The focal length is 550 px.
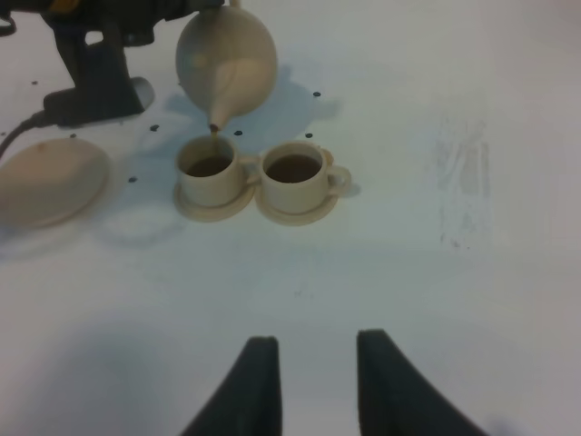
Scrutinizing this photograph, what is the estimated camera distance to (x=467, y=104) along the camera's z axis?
48.6 centimetres

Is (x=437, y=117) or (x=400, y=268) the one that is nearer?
(x=400, y=268)

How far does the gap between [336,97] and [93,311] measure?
0.28m

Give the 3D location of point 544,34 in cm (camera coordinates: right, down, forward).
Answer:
(24.9, -18.1, 53.7)

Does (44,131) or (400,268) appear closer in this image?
(400,268)

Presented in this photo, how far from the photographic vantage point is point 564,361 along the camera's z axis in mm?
97

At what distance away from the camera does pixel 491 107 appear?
0.48 meters

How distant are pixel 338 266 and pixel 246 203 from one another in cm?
9.5

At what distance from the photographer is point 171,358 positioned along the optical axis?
361mm

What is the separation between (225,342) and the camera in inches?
14.31

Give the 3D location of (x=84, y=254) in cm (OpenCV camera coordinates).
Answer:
(-15.8, 2.6, 42.6)

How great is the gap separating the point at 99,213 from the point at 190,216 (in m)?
0.08

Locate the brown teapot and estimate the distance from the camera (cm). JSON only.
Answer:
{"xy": [228, 59], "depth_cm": 39.0}

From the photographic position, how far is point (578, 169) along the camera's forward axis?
425 millimetres

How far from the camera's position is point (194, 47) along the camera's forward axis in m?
0.39

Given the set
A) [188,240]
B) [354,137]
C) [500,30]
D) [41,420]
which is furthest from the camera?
[500,30]

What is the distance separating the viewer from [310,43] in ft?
1.89

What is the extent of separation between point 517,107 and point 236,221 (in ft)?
0.86
